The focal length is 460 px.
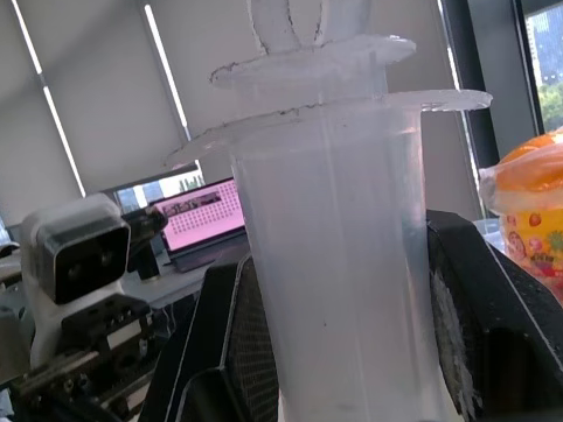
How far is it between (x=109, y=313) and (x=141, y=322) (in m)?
0.018

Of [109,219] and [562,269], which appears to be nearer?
[109,219]

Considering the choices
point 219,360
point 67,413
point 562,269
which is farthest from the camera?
point 562,269

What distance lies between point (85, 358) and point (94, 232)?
0.063 m

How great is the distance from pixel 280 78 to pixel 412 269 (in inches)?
1.56

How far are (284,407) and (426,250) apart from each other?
0.141 feet

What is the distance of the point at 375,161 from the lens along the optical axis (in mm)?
72

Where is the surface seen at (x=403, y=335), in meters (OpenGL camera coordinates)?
(0.022, -0.023, -0.081)

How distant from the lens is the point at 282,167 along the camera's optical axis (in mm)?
74

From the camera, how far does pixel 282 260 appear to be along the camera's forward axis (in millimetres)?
80

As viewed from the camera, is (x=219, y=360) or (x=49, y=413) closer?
(x=219, y=360)

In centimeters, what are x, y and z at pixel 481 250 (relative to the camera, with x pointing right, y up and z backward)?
(3.3, -0.6, -7.3)

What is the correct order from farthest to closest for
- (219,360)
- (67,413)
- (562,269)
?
(562,269)
(67,413)
(219,360)

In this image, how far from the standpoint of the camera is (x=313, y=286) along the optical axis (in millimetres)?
79

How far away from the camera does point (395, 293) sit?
7.9cm

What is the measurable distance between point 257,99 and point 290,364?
49 mm

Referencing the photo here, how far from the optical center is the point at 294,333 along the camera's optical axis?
0.084 metres

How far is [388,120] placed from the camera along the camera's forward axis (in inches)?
2.79

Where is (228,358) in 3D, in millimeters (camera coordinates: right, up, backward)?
(-7, -21, -64)

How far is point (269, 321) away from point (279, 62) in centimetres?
4.7

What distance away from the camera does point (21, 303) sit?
248 millimetres

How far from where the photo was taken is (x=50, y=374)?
217 mm

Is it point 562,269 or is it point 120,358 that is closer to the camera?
point 120,358
